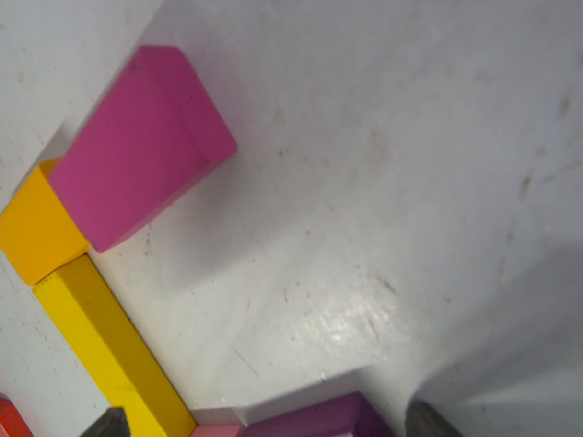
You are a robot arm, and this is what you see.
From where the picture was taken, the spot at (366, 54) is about 7.0 cm away.
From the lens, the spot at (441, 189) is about 7.3 cm away.
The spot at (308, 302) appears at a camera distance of 9.7 cm.
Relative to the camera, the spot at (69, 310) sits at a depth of 12.6 cm.
